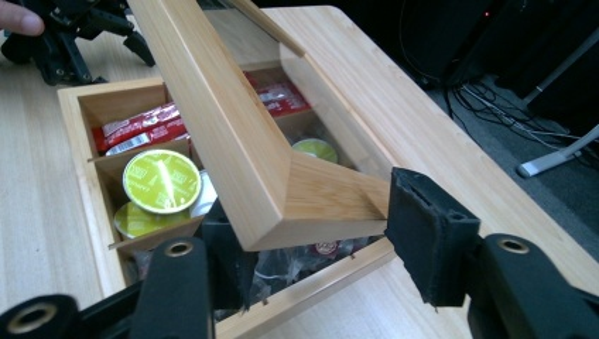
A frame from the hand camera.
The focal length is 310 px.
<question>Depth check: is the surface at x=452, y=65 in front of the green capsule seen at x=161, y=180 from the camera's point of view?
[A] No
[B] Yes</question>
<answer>A</answer>
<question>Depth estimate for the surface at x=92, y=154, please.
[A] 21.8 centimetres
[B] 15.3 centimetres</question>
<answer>A</answer>
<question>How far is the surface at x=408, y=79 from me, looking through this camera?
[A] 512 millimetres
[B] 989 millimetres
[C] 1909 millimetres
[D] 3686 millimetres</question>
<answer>A</answer>
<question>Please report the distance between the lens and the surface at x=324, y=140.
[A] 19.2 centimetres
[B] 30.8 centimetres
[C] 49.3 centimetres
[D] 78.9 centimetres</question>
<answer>B</answer>
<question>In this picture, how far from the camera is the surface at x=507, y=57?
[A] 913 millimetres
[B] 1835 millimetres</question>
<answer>B</answer>
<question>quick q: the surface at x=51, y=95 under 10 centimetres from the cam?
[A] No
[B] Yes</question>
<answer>A</answer>
